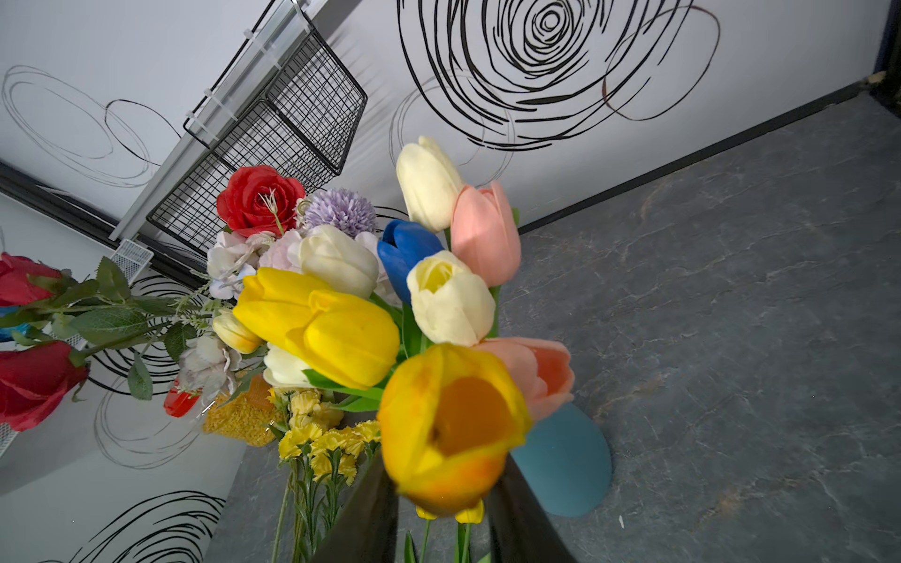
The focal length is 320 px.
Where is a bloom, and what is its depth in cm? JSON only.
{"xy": [452, 300], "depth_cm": 11.2}
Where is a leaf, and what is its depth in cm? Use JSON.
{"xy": [110, 278], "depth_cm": 36.4}
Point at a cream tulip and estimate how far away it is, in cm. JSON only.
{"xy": [336, 259], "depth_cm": 16.0}
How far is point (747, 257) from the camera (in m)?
0.338
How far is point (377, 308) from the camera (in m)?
0.137
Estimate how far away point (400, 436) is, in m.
0.070
